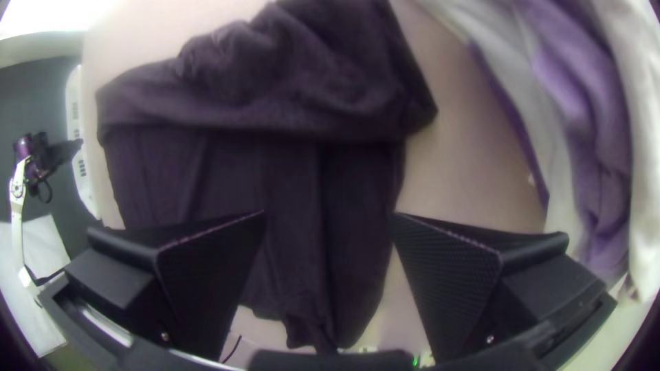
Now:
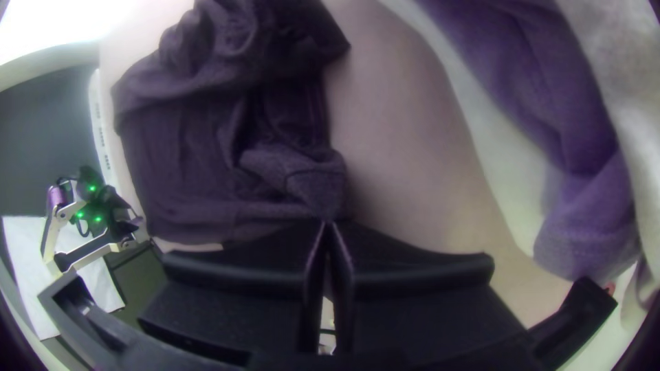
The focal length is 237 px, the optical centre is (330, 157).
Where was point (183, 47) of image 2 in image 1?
[233, 69]
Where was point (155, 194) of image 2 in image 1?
[149, 221]
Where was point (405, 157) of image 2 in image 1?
[466, 210]
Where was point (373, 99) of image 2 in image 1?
[450, 163]
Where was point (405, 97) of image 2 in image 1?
[475, 163]
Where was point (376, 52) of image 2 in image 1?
[459, 121]
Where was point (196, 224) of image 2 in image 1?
hidden
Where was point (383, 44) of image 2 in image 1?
[466, 115]
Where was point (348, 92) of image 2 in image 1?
[429, 154]
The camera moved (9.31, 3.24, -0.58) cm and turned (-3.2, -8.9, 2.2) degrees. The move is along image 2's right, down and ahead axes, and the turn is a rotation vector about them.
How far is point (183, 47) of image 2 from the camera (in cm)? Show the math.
Match in image 1: (233, 69)
Lens distortion: too large to triangulate
Estimated depth ≈ 18.6 cm
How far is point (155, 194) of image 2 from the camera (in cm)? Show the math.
Match in image 1: (149, 221)
Lens distortion: too large to triangulate
Estimated depth ≈ 39.6 cm
